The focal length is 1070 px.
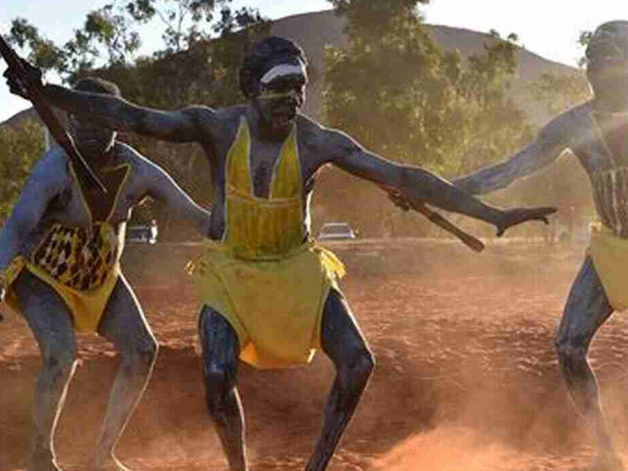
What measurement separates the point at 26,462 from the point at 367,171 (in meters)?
4.48

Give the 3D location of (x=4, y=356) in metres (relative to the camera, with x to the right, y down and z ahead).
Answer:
(-3.19, 1.25, 11.02)

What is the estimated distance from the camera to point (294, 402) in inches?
386

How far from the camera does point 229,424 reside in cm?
499

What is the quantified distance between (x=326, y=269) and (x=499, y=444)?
370 centimetres

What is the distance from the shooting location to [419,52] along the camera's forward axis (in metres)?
33.1

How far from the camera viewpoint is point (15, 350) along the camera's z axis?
11687mm

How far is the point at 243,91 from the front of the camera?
5.18m

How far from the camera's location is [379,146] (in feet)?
105

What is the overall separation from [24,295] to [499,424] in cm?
465

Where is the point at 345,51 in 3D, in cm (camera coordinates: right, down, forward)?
(101, -587, 3425)

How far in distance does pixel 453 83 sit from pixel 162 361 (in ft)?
91.7

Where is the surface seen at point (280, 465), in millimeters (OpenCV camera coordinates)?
(-215, 1481, 6851)

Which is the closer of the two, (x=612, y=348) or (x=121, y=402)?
(x=121, y=402)

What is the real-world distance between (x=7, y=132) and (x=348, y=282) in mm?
20655

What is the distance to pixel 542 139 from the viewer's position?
236 inches

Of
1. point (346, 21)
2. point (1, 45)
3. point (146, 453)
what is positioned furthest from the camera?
point (346, 21)

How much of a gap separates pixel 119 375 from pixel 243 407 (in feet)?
11.3

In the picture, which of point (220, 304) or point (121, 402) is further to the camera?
point (121, 402)

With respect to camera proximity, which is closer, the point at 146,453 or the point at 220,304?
the point at 220,304

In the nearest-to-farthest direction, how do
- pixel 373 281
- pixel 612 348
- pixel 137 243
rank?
pixel 612 348 < pixel 373 281 < pixel 137 243

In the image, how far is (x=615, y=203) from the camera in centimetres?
582

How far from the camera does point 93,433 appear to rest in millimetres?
9381
